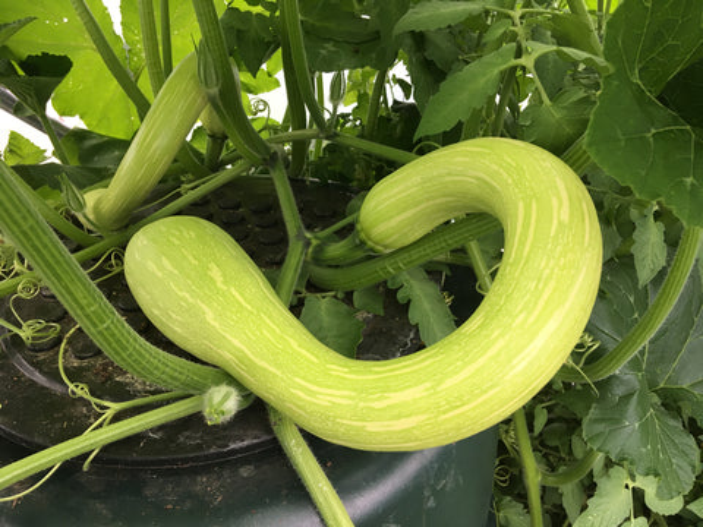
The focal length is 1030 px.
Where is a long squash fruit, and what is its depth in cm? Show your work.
Location: (432, 375)
Edges: (169, 335), (599, 270)
Size in pixels = √((599 − 169)² + (335 − 270)²) = 435 px
True size ≈ 33.2 cm
Depth = focal length × true size ÷ size in pixels = 1030 × 33.2 ÷ 435 = 78.6 cm
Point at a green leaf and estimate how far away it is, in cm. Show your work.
Location: (642, 434)
Edges: (598, 384), (692, 486)
Size in pixels = √((692 − 598)² + (486 − 384)²) = 139 px
True size ≈ 12.7 cm
Depth = focal length × true size ÷ size in pixels = 1030 × 12.7 ÷ 139 = 94.1 cm
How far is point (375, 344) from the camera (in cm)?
95.2
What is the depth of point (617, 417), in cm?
94.7
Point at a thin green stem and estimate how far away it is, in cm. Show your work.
Location: (403, 255)
Edges: (320, 286), (497, 220)
Size in pixels = √((497 − 320)² + (286 − 220)²) = 189 px
True size ≈ 16.7 cm
Depth = focal length × true size ÷ size in pixels = 1030 × 16.7 ÷ 189 = 91.0 cm
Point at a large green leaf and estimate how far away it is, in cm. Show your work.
Location: (465, 91)
Edges: (416, 136), (514, 46)
Size in pixels = √((514 − 416)² + (136 − 46)²) = 133 px
True size ≈ 10.1 cm
Depth = focal length × true size ÷ size in pixels = 1030 × 10.1 ÷ 133 = 78.2 cm
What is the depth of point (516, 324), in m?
0.740
